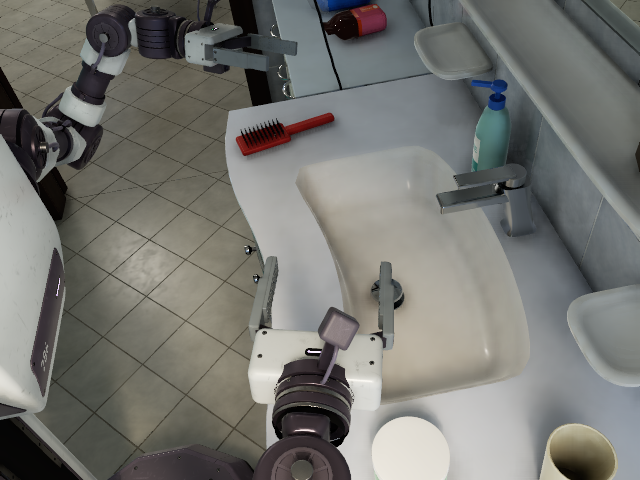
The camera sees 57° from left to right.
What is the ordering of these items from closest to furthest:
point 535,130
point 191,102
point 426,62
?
1. point 535,130
2. point 426,62
3. point 191,102

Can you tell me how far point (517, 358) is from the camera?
89.5 centimetres

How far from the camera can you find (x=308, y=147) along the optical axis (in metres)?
1.257

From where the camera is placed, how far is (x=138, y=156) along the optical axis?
275.5 centimetres

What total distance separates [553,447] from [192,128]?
2.459m

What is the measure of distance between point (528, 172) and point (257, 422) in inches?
44.00

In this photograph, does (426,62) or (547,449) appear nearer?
(547,449)

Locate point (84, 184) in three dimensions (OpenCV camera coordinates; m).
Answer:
(-1.052, -0.248, 2.656)

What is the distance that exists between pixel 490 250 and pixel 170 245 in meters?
1.566

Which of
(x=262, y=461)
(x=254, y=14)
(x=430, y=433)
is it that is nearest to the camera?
(x=262, y=461)

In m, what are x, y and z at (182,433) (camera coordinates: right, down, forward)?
(-0.413, 0.581, 1.786)

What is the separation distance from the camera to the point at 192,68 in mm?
3249

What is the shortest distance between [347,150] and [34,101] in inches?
101.55

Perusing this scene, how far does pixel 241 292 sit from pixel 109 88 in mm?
1692

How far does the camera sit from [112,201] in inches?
100.59

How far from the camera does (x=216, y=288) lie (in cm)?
215.9

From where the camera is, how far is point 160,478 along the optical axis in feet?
4.721

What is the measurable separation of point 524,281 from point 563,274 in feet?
0.211

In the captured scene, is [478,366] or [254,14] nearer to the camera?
[478,366]

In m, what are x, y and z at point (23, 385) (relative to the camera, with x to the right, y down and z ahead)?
(-0.307, 0.151, 0.615)

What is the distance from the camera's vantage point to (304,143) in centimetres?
126.8

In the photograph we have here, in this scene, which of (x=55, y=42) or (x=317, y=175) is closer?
(x=317, y=175)

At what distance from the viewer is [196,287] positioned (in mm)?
2173
